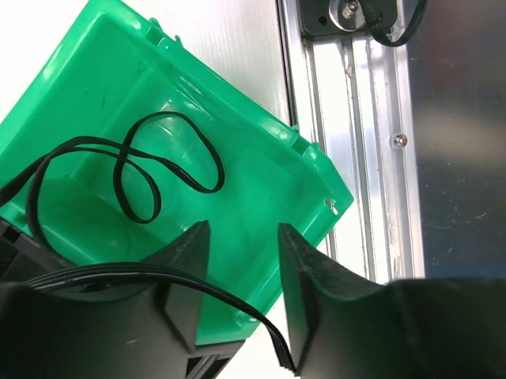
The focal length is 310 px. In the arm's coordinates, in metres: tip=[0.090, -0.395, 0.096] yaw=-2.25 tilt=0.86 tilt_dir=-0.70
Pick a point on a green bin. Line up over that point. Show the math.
Green bin: pixel (261, 181)
Where the gripper would land: (245, 211)
Gap right in the picture ≈ 0.012 m
Gap up in the picture ≈ 0.022 m
Picture right, in the arm's axes = (cos(yaw), sin(yaw)) = (cos(-2.25), sin(-2.25)) = (-0.628, -0.778)
Picture up, in the arm's axes = (-sin(yaw), cos(yaw)) = (0.778, -0.628)
Move = gap right × picture right + gap up × picture up = 0.012 × (-0.628, -0.778) + 0.022 × (0.778, -0.628) = (0.010, -0.023) m
Goal = tip + move = (0.090, -0.395) + (0.010, -0.023) = (0.100, -0.418) m
Length of the move = √(0.010² + (-0.023)²) = 0.025 m
Lined up already (within 0.02 m)? 0.025 ≥ 0.02, so no
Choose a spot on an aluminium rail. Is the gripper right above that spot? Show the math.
Aluminium rail: pixel (356, 158)
Where the gripper would land: (245, 211)
Gap right in the picture ≈ 0.084 m
Gap up in the picture ≈ 0.039 m
Picture right, in the arm's axes = (cos(yaw), sin(yaw)) = (cos(-2.25), sin(-2.25)) = (-0.628, -0.778)
Picture up, in the arm's axes = (-sin(yaw), cos(yaw)) = (0.778, -0.628)
Move = gap right × picture right + gap up × picture up = 0.084 × (-0.628, -0.778) + 0.039 × (0.778, -0.628) = (-0.022, -0.090) m
Goal = tip + move = (0.090, -0.395) + (-0.022, -0.090) = (0.068, -0.485) m
Length of the move = √((-0.022)² + (-0.090)²) = 0.093 m
Lined up (within 0.02 m)? 0.093 ≥ 0.02, so no
